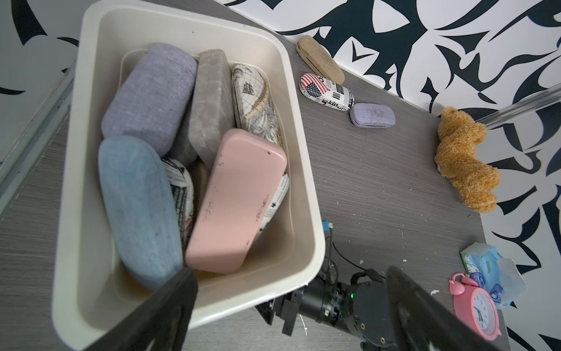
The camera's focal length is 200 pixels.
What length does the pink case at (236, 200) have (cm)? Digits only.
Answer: 13.3
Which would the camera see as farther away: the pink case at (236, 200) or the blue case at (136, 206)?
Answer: pink case
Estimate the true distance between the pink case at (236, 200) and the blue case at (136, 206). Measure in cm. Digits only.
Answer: 7.6
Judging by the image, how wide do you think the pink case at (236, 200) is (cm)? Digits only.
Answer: 6.0
